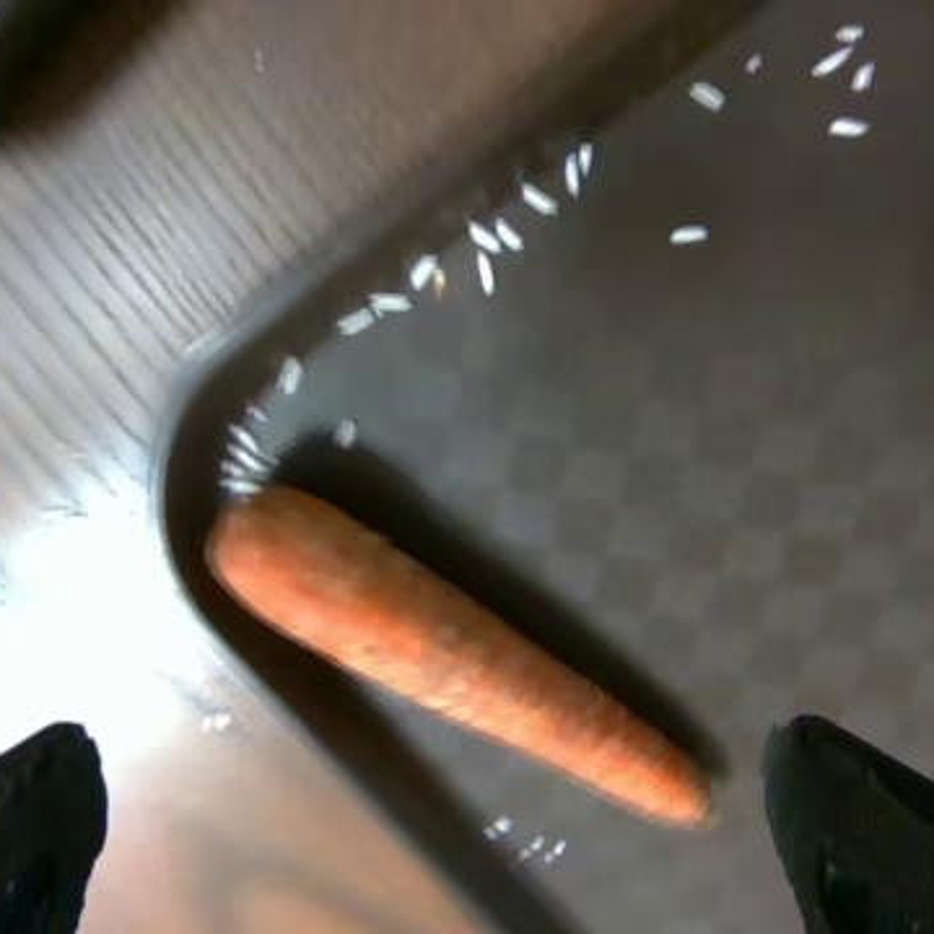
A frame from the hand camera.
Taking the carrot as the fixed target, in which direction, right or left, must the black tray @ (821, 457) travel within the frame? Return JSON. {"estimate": "left"}
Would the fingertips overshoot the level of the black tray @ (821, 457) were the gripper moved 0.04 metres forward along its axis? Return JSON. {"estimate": false}
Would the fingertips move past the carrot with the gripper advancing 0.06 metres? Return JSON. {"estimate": false}
